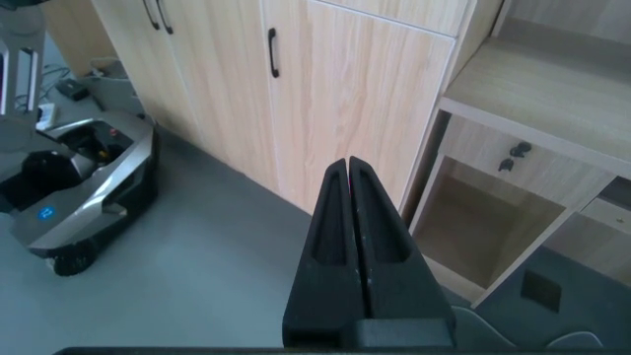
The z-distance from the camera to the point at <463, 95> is 567 mm.
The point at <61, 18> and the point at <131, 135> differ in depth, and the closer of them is the point at <131, 135>.
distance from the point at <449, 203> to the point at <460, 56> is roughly 562 mm
